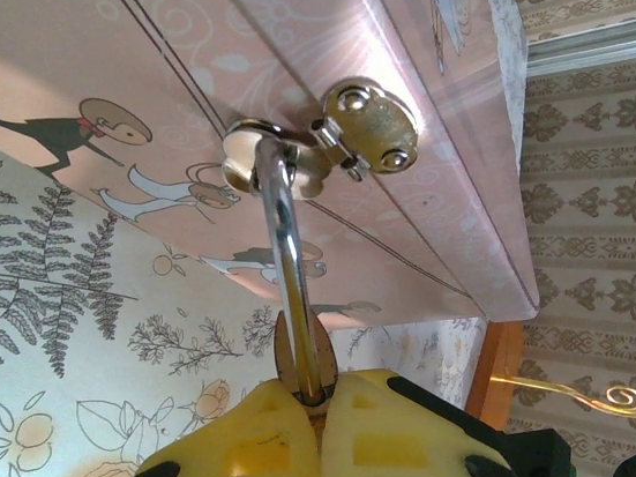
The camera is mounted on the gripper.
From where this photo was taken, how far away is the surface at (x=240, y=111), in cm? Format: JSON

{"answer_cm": 8.3}

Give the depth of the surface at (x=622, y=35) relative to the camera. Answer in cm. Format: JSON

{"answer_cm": 69.1}

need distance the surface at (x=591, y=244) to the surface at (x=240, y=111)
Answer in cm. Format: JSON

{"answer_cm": 72.5}

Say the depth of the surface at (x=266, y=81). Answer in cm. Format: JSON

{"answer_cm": 7.4}

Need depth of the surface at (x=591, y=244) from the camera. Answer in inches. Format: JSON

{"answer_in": 26.4}

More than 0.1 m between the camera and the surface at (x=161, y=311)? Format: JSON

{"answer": true}

